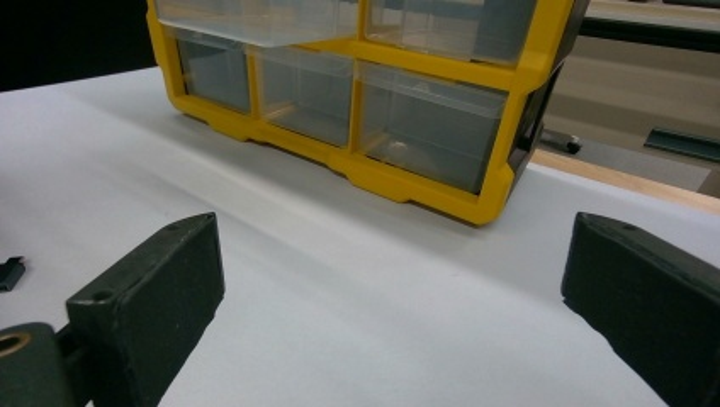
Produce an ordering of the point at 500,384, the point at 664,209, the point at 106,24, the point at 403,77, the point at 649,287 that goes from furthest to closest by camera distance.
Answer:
the point at 106,24 > the point at 664,209 > the point at 403,77 > the point at 500,384 > the point at 649,287

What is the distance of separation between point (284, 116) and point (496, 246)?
230mm

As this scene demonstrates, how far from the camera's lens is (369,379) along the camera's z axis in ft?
0.59

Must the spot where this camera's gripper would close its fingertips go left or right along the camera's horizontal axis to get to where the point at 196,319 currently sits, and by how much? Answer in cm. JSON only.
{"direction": "left", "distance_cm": 4.4}

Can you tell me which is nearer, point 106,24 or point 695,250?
point 695,250

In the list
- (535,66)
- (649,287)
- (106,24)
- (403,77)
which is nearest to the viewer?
(649,287)

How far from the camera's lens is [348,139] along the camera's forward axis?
0.32 metres

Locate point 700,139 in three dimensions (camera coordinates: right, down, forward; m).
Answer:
(1.044, -0.197, 1.118)

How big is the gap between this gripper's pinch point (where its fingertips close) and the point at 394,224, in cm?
17.5

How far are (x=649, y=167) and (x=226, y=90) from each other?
1785 mm

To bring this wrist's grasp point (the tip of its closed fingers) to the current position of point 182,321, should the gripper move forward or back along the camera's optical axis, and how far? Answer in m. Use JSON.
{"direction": "back", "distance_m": 0.039}

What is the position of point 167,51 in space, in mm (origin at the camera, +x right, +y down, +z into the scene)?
(-209, -167, 399)

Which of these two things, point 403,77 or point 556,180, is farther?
point 556,180

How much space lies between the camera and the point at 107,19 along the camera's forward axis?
107.5 centimetres

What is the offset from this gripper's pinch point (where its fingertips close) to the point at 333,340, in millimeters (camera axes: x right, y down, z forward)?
(-22, 64, 84)

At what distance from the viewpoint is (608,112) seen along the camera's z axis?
3.994 ft

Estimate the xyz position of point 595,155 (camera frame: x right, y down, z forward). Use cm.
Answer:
(109.4, -22.8, 169.1)

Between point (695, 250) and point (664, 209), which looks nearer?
point (695, 250)

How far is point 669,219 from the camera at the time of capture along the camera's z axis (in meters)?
0.32

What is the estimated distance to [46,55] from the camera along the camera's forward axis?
101.4 centimetres

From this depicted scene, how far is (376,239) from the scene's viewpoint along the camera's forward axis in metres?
0.27

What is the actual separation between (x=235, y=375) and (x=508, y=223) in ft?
0.75

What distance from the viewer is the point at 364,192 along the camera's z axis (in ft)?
1.06

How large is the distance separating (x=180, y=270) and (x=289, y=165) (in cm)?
28.9

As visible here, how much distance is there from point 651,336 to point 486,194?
20.0 centimetres

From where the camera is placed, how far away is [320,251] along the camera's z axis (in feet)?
0.83

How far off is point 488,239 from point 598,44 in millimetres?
1220
